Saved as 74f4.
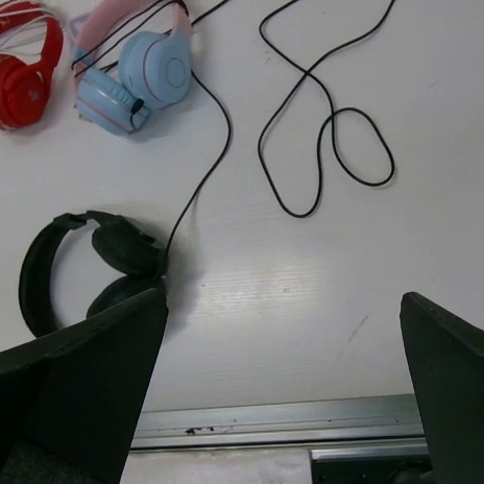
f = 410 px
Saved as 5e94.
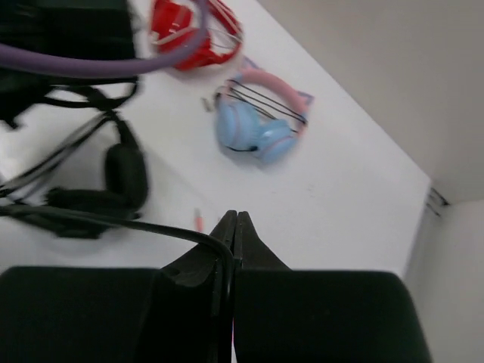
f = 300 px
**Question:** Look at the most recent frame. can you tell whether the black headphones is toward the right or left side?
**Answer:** left

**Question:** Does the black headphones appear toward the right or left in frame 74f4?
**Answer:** left

